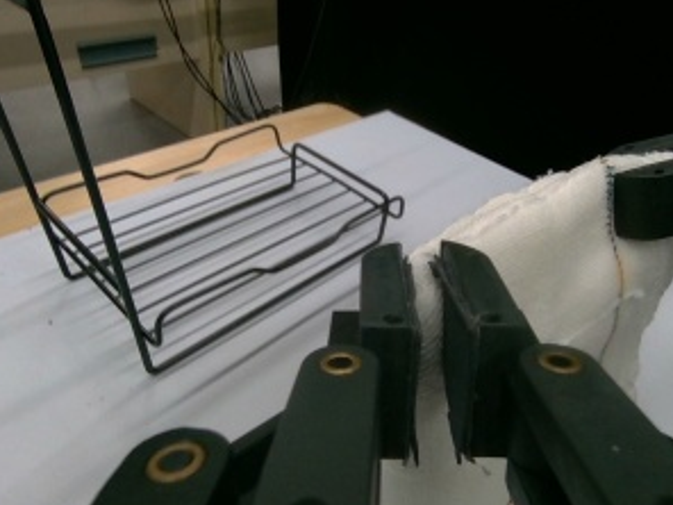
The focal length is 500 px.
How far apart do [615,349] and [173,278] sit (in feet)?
0.919

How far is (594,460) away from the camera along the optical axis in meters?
0.042

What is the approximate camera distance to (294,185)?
1.493 feet

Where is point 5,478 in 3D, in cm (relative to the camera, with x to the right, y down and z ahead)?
(-15.2, 10.5, 23.7)

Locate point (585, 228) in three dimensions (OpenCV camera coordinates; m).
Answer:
(0.078, -0.007, 0.148)

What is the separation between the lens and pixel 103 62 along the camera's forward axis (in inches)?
54.21

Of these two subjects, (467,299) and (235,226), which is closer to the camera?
(467,299)

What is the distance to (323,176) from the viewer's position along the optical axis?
1.548 feet

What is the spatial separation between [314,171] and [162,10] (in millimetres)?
1200

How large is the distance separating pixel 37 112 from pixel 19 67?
27.50 inches

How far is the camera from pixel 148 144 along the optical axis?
1762mm

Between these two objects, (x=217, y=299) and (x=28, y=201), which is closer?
(x=217, y=299)

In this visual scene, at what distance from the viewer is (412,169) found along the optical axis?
49.8 cm

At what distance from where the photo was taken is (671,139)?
0.524 ft

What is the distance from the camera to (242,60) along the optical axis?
5.591ft

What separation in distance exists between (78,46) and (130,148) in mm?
453

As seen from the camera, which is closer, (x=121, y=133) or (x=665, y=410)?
(x=665, y=410)

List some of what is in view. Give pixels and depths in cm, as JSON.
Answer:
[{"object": "fabric", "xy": [558, 251], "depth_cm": 14.1}]
